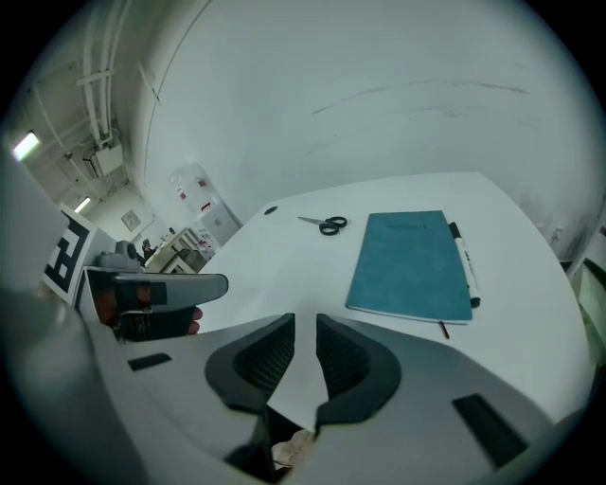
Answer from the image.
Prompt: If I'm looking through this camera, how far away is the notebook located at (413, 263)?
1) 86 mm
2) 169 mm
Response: 2

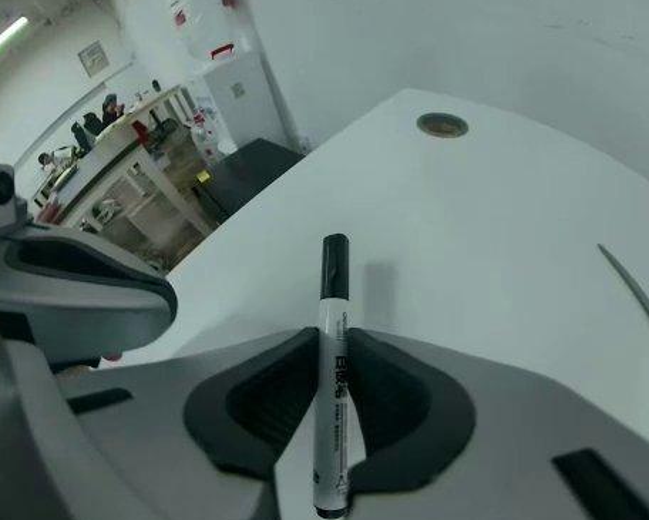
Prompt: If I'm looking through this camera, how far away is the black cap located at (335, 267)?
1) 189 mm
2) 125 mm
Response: 2

